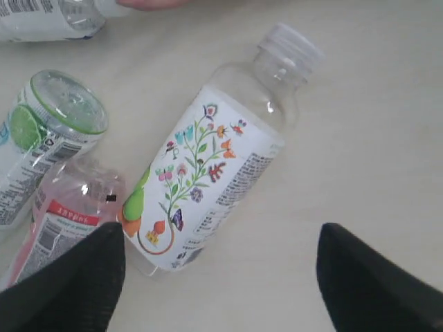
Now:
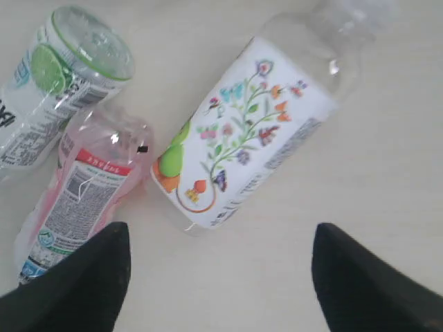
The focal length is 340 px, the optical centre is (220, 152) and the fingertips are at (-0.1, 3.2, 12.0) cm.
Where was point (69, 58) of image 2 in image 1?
[44, 116]
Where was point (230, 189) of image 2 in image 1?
[186, 228]
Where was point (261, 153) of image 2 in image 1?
[212, 189]
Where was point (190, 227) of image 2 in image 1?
[154, 271]
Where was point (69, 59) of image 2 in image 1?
[44, 116]
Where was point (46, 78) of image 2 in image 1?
[24, 136]
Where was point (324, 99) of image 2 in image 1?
[264, 136]
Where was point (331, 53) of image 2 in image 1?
[268, 95]
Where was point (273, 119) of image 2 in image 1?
[220, 157]
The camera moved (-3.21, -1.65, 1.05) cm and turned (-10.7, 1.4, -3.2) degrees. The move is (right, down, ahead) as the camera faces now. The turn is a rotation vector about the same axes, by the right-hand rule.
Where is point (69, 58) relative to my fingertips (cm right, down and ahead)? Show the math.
In image 1: (44, 116)
Lens distortion: small
With the camera's turn undone = (44, 116) rotated by (10.7, -1.4, 3.2) degrees = (30, 38)
Disparity in x = 30 - 69 = -39 px
Pixels from centre = 30 - 220 = -190 px
Depth = (focal length · move right - pixels from centre · move ahead) / disparity = (340 · (-3.21) - (-190) · 1.05) / (-39) = (-1091.4 - (-199.5)) / (-39) = -891.9 / (-39) = 22.9 cm
Right of the camera ≈ -10.0 cm
Down from the camera ≈ -6.2 cm
From the fingertips = (right, down, depth) - fingertips = (-10.0, -6.2, 22.9) - (-0.1, 3.2, 12.0) = (-9.9, -9.4, 10.9) cm
Between the fingers? no
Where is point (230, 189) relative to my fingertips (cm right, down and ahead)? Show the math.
In image 1: (186, 228)
Lens distortion: small
With the camera's turn undone = (186, 228) rotated by (10.7, -1.4, 3.2) degrees = (176, 161)
Disparity in x = 176 - 230 = -54 px
Pixels from centre = 176 - 220 = -44 px
Depth = (focal length · move right - pixels from centre · move ahead) / disparity = (340 · (-3.21) - (-44) · 1.05) / (-54) = (-1091.4 - (-46.2)) / (-54) = -1045.2 / (-54) = 19.4 cm
Right of the camera = (x - centre x) · depth / focal length = (230 - 220) · 19.4 / 340 = 0.6 cm
Down from the camera = (y - centre y) · depth / focal length = (189 - 152) · 19.4 / 340 = 2.1 cm
From the fingertips = (right, down, depth) - fingertips = (0.6, 2.1, 19.4) - (-0.1, 3.2, 12.0) = (0.7, -1.1, 7.4) cm
Between the fingers? no
